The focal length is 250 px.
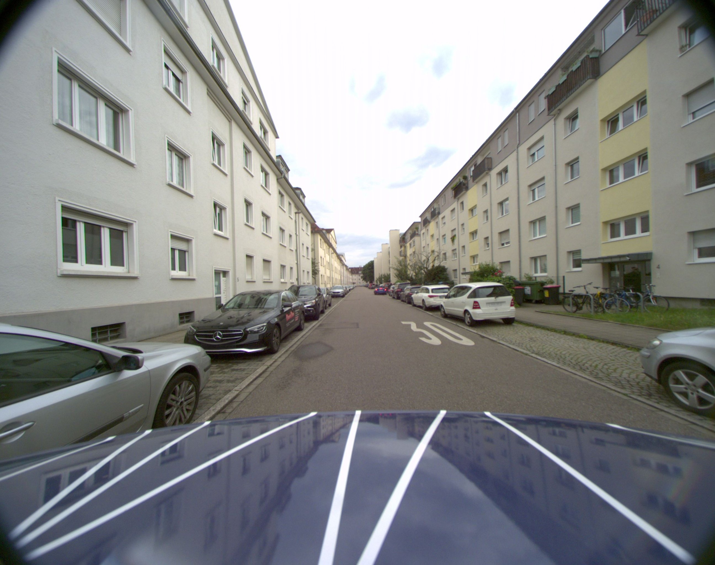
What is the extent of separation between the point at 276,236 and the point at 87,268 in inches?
519

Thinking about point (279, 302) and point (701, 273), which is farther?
point (701, 273)

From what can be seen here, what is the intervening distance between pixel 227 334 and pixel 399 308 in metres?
13.3

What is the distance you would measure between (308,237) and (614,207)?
89.1 ft

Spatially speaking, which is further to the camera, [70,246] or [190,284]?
[190,284]

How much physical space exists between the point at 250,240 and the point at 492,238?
21.6 m

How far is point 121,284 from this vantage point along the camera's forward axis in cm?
650

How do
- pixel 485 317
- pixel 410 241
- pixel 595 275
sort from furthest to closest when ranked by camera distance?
pixel 410 241
pixel 595 275
pixel 485 317

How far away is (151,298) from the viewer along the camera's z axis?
24.4ft

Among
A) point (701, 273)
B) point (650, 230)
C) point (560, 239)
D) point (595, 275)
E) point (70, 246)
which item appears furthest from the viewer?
point (560, 239)

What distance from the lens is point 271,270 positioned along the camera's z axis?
17706 mm

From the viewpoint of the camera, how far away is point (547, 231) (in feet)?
56.4

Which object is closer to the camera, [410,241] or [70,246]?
[70,246]

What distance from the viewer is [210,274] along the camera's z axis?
34.4 feet

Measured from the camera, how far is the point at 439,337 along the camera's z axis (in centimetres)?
796

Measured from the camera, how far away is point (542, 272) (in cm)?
1834

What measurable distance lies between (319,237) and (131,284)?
34.7 m

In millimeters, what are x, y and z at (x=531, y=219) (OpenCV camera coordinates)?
(12902, -4874, 18716)

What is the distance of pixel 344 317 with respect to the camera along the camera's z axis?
510 inches

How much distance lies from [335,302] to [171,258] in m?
16.0

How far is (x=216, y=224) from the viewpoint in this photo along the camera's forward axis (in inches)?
450

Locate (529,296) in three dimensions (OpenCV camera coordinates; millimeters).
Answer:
(10104, 696, 14881)

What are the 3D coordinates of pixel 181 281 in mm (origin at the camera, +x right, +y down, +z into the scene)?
(-6063, -141, 8588)
